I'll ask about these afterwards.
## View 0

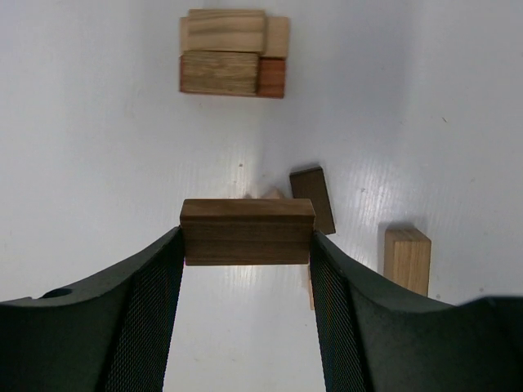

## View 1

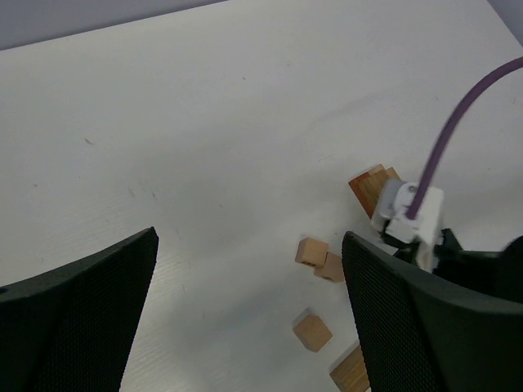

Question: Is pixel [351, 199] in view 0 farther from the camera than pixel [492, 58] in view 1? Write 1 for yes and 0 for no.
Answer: 0

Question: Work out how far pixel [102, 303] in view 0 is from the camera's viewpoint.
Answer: 72 mm

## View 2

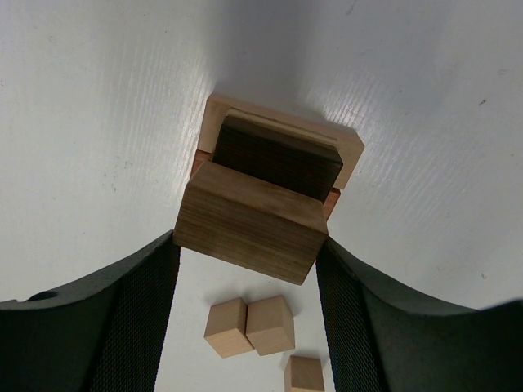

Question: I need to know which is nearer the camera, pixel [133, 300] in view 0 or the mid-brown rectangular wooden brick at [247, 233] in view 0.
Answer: Pixel [133, 300] in view 0

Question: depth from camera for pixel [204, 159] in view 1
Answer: 437 mm

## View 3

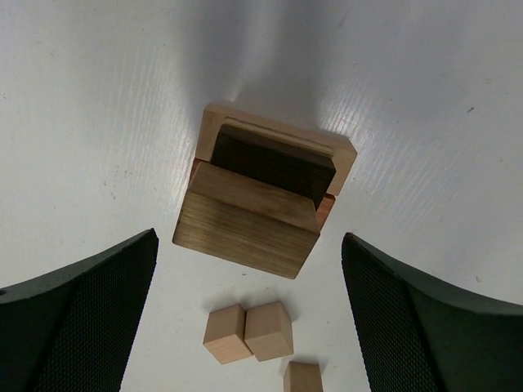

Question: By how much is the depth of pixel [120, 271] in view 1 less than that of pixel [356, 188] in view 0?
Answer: 174 mm

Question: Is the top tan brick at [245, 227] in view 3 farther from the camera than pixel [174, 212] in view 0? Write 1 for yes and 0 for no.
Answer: 0

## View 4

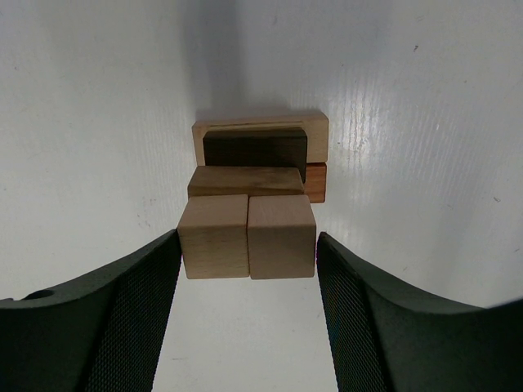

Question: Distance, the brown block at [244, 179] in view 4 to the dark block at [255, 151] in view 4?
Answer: 24 mm

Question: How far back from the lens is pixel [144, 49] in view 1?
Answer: 467 mm

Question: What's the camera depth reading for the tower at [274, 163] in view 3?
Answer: 153 mm

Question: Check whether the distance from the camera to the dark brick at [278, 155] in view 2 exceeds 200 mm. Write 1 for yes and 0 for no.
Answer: 0

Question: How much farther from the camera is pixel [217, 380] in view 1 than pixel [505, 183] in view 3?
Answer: 163 mm

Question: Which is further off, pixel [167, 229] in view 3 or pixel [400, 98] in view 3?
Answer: Pixel [167, 229] in view 3

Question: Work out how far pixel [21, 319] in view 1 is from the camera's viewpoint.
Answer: 67 mm

